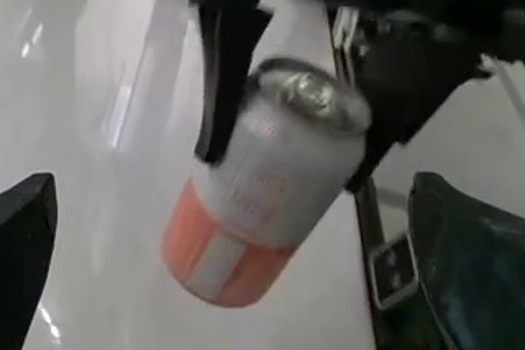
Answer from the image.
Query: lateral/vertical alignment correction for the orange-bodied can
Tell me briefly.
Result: You'd go 0.02 meters to the right and 0.06 meters down.
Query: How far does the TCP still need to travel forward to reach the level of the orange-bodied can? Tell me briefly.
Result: The orange-bodied can is 0.11 meters ahead.
